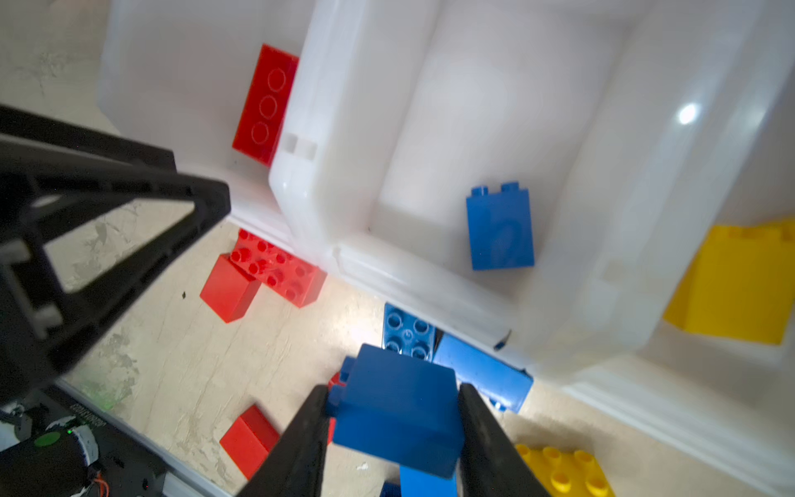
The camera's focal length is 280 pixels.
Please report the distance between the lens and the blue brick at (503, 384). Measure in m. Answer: approximately 0.143 meters
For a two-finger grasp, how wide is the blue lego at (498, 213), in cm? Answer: approximately 3.2 centimeters
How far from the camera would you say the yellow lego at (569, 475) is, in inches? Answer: approximately 5.9 inches
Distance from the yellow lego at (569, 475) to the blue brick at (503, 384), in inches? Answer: approximately 2.4 inches
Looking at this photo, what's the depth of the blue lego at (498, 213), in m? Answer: approximately 0.151 meters
